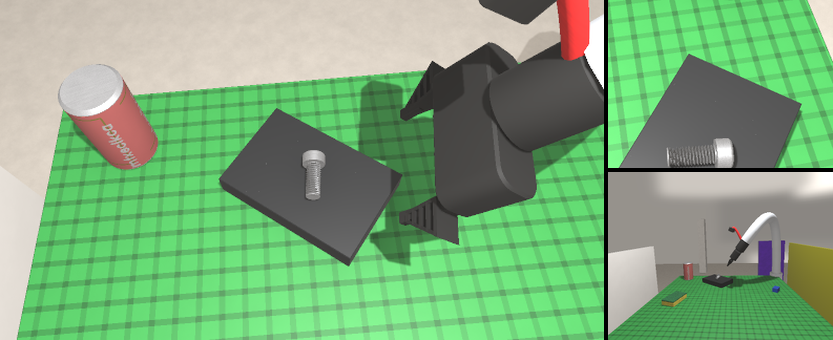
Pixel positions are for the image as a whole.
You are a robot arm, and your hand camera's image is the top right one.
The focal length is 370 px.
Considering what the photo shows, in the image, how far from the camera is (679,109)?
32.6cm

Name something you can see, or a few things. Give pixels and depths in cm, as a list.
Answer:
- bolt (704, 155): 29.0 cm

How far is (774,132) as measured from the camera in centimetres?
32.6

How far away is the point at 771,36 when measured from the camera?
41.4cm

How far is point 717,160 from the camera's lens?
0.29 metres

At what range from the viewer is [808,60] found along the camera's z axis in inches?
15.89

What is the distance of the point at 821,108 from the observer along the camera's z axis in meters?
0.38

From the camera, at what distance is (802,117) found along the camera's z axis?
36.9 centimetres

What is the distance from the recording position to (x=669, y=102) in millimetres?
328
